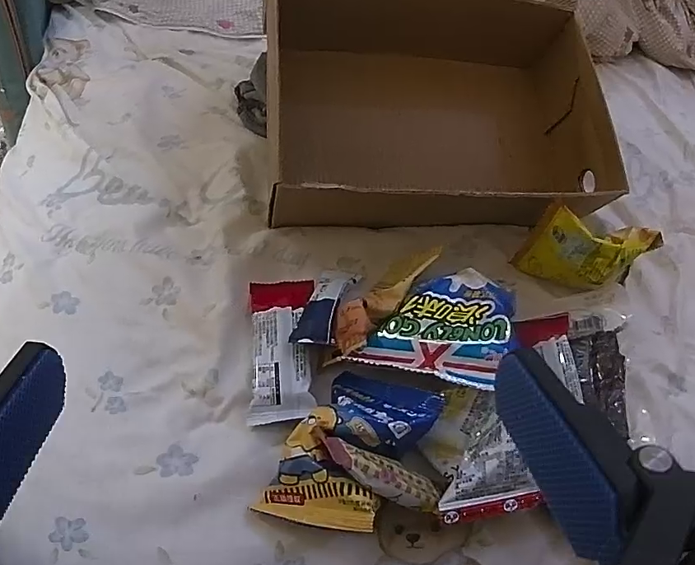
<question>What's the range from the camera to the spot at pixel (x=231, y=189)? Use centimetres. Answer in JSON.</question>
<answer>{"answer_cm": 40.1}</answer>
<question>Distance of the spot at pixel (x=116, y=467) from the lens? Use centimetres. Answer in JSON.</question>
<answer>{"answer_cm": 25.7}</answer>
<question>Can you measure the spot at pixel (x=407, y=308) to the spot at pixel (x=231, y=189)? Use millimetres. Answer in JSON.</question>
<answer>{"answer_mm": 187}</answer>
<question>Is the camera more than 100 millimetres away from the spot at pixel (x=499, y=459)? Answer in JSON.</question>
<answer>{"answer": true}</answer>
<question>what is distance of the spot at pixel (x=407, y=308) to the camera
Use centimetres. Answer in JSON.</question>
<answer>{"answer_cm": 30.0}</answer>
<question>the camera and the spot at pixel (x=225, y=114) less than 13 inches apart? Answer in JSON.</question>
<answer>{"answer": false}</answer>
